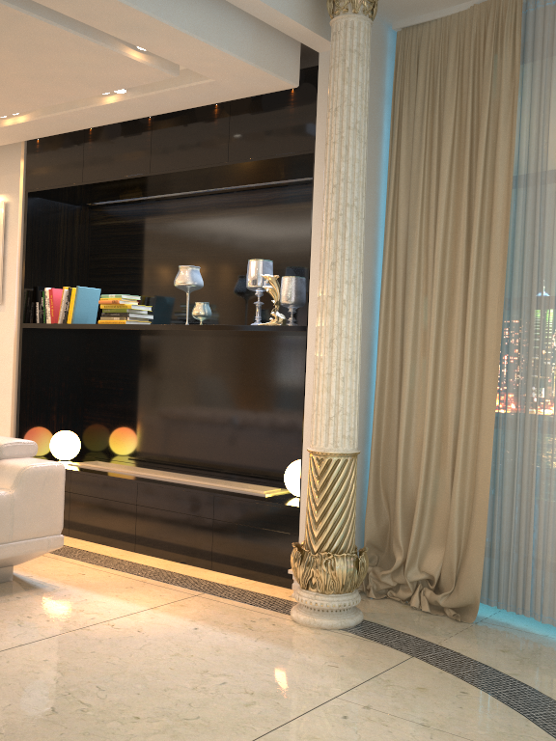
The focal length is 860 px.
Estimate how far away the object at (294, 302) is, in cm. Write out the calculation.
Endpoints: (293, 275), (293, 325)
Physical size ≈ 29.7 cm
Apparent size = 325 - 275 = 50 px
Distance = focal length · physical size / apparent size = 860 · 29.7 / 50 = 510.8 cm
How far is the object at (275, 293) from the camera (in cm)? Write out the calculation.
Endpoints: (275, 274), (273, 325)
Physical size ≈ 28.6 cm
Apparent size = √((275 - 273)² + (325 - 274)²) = 51 px
Distance = focal length · physical size / apparent size = 860 · 28.6 / 51 = 482.3 cm
